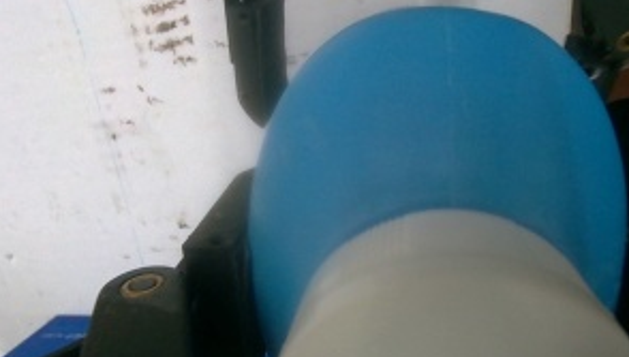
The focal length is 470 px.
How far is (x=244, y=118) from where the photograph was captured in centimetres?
30.8

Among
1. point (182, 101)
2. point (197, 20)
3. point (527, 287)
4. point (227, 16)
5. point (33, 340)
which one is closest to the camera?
point (527, 287)

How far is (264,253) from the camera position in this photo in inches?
3.22

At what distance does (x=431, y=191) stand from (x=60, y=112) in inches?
13.01

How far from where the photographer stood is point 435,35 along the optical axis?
0.078 meters

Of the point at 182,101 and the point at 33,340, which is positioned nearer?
the point at 182,101

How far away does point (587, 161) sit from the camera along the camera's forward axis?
74 millimetres

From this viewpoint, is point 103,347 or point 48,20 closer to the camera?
point 103,347

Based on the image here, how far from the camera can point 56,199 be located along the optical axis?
1.189 ft

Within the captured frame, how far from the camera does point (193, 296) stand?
8.1cm

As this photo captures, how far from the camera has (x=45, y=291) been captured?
39.7 centimetres

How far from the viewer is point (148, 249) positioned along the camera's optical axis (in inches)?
14.18

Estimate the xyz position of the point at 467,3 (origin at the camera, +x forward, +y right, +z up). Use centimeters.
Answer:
(25.5, 8.7, 9.9)

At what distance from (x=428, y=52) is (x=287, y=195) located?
0.111 ft

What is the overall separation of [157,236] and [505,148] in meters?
0.321

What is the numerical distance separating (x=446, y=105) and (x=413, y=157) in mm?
10

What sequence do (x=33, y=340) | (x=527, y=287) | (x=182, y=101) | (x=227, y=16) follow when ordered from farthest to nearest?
(x=33, y=340) → (x=182, y=101) → (x=227, y=16) → (x=527, y=287)

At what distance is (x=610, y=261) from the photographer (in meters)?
0.073

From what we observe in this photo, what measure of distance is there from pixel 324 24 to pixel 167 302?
234 mm

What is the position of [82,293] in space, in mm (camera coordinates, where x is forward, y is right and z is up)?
(390, -183, -92)

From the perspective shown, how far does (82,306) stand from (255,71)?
32.1 cm

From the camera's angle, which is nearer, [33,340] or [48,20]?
[48,20]

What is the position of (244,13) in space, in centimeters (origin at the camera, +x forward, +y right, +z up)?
(14.6, -2.1, 5.1)
